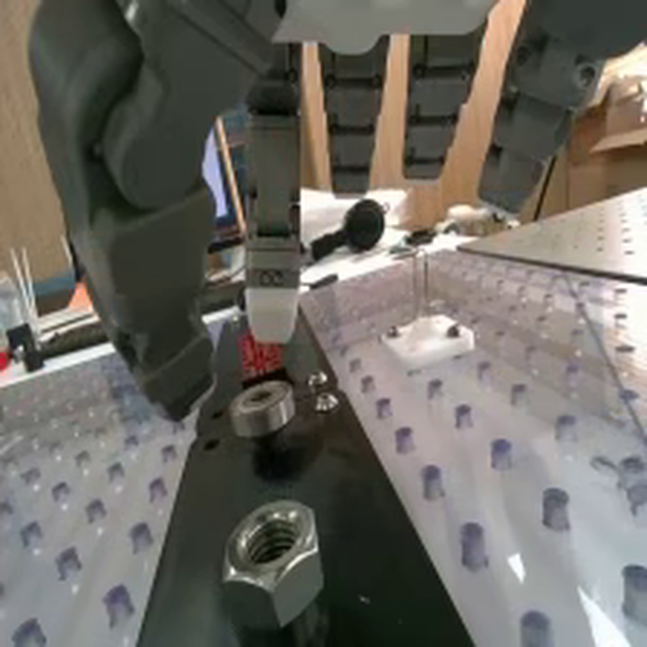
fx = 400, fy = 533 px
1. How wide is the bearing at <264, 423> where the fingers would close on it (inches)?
About 0.8 in.
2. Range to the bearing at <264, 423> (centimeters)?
About 13.7 cm.
